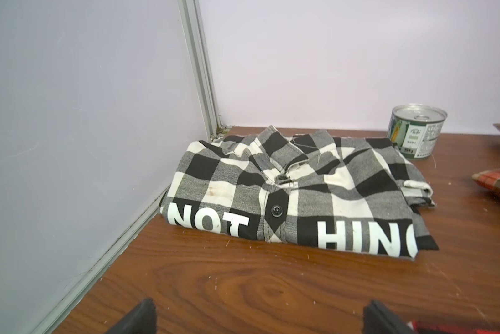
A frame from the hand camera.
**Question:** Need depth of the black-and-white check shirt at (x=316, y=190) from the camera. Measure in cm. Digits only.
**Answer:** 26.0

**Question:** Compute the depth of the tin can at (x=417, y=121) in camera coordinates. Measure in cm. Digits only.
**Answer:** 31.7

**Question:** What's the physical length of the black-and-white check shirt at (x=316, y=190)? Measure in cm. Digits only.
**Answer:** 32.6

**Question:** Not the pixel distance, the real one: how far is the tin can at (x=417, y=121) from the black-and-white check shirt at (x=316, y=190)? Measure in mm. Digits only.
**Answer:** 200

